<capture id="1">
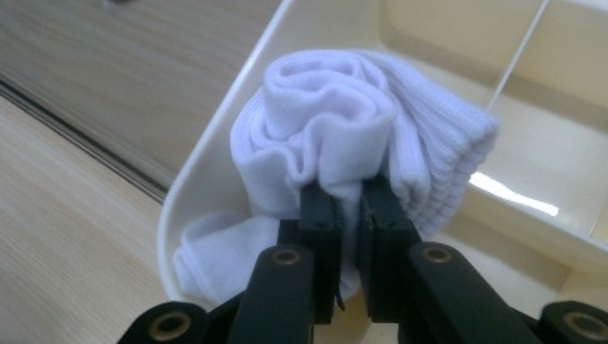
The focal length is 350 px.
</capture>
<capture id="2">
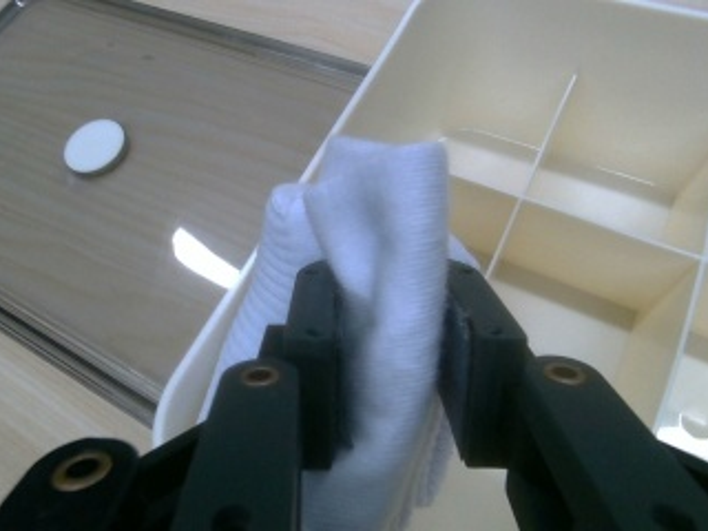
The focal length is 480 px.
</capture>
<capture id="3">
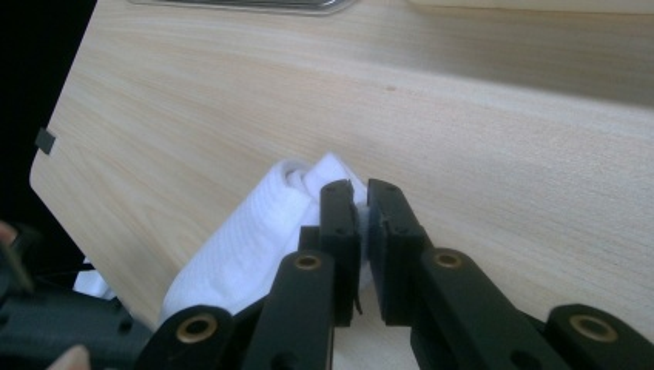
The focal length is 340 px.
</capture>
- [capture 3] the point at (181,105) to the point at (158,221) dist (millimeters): 84
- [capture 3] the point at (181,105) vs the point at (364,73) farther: point at (181,105)
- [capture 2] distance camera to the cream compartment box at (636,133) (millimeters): 197
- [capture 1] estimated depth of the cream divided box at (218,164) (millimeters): 100
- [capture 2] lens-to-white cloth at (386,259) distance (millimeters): 85
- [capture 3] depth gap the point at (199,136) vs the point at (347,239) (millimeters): 151
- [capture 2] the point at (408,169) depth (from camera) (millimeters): 82
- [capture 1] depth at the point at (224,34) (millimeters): 191
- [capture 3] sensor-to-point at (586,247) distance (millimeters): 107
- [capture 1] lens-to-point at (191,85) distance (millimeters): 191
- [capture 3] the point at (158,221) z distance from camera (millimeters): 227
